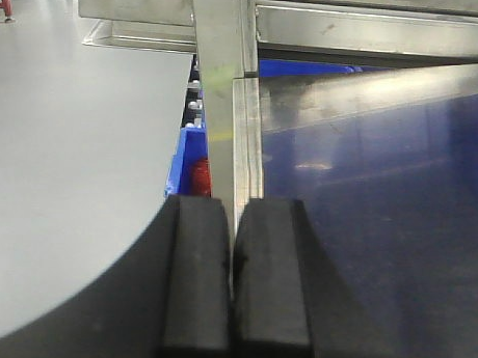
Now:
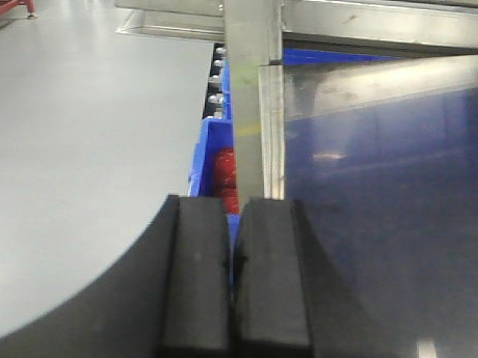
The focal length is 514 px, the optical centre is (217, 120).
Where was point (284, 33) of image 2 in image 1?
[260, 44]
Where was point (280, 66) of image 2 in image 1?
[255, 79]
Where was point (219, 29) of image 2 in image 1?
[192, 39]
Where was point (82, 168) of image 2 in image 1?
[60, 178]
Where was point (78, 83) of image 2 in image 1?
[56, 89]
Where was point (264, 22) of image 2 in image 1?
[238, 32]
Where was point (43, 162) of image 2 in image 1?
[19, 172]
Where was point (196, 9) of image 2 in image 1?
[167, 19]
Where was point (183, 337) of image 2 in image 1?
on the gripper
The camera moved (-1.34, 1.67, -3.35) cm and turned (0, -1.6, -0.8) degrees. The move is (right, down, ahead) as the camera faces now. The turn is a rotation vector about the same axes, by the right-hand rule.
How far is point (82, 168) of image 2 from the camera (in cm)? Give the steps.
Match in image 1: (60, 178)
Lens distortion: small
With the camera's turn undone = (60, 178) rotated by (0, 1.6, 0.8) degrees = (75, 175)
Disparity in x = 75 - 82 = -7 px, too small to triangulate
Depth ≈ 166.2 cm
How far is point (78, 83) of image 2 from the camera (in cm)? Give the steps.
Match in image 1: (56, 89)
Lens distortion: small
With the camera's turn undone = (56, 89) rotated by (0, 1.6, 0.8) degrees = (72, 87)
Disparity in x = 72 - 78 = -6 px, too small to triangulate
Depth ≈ 237.8 cm
